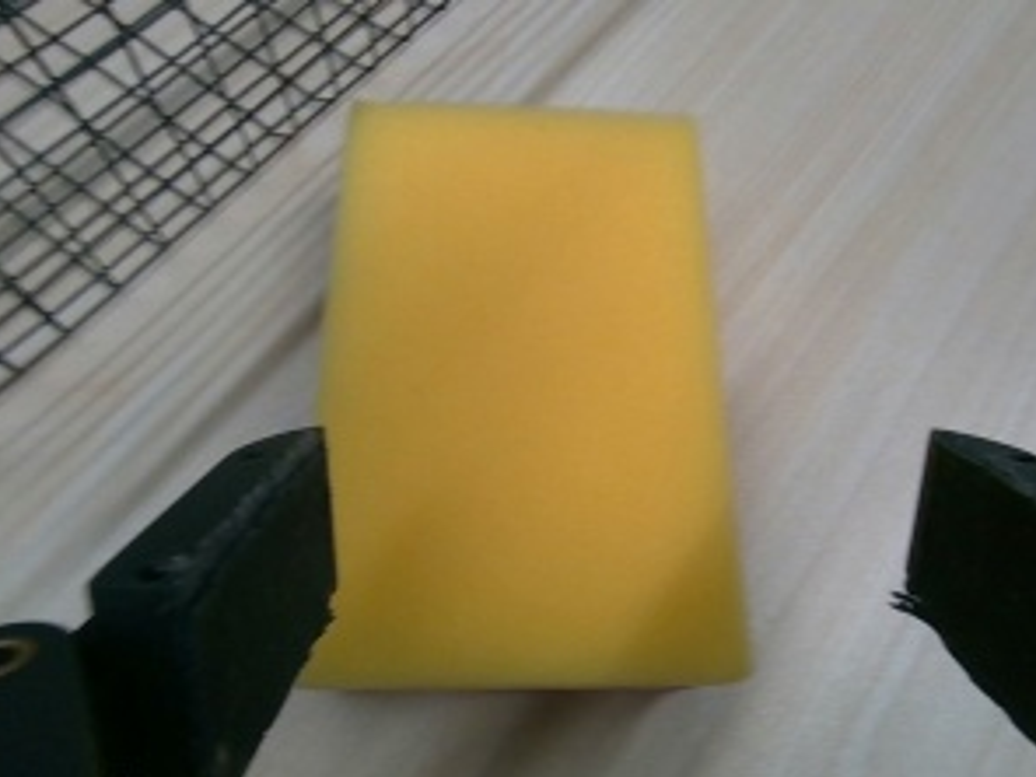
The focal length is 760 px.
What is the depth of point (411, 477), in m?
0.124
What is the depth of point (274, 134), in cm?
17.7
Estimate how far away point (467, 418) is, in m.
0.128
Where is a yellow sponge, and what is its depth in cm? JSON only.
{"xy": [523, 379], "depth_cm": 13.1}
